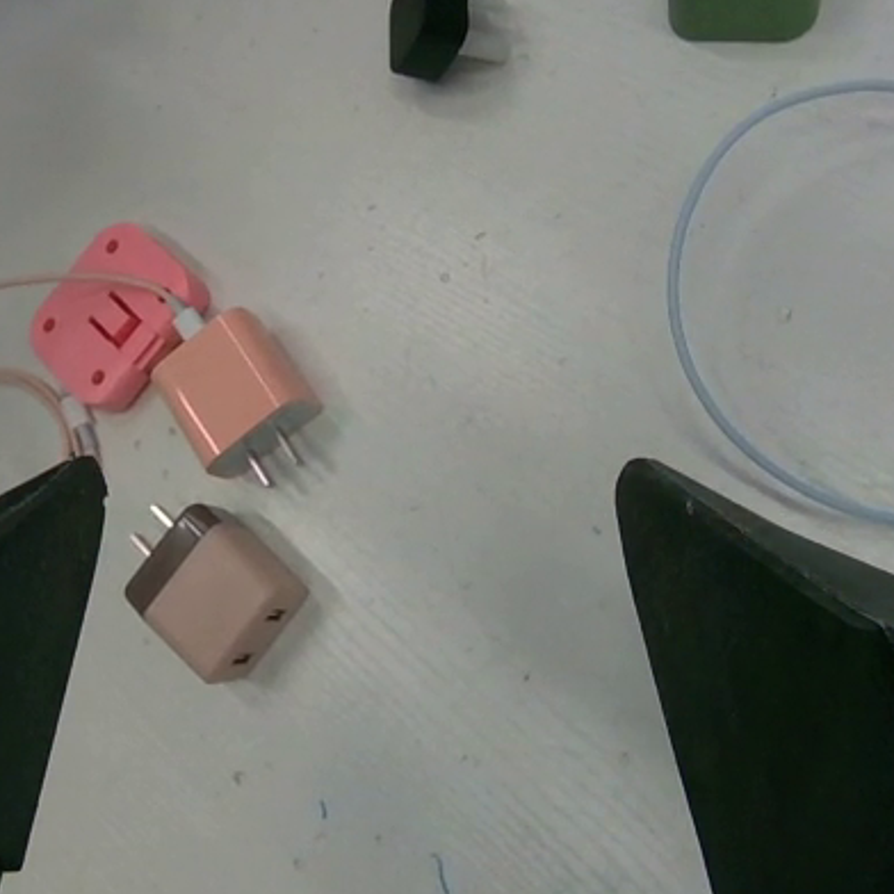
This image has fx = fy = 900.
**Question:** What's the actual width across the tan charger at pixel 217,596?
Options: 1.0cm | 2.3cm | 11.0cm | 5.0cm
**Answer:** 5.0cm

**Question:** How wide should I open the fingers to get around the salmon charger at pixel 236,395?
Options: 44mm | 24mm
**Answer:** 44mm

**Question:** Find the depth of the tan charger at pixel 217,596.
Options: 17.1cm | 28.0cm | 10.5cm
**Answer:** 28.0cm

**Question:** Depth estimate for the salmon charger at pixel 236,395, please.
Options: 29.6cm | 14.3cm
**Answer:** 29.6cm

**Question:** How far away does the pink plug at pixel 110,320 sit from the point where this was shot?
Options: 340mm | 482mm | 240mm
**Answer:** 340mm

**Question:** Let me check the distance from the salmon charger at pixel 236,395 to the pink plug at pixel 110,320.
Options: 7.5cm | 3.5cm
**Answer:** 7.5cm

